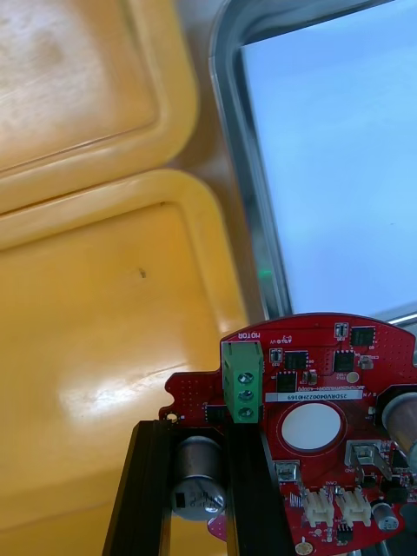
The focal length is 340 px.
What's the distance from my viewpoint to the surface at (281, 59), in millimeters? 197
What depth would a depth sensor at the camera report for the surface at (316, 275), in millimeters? 251
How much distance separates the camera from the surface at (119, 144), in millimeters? 150
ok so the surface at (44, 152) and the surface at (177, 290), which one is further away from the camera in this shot surface at (177, 290)
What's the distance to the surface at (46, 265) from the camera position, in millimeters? 233
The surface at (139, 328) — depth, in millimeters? 257
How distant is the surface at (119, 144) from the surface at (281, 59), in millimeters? 117
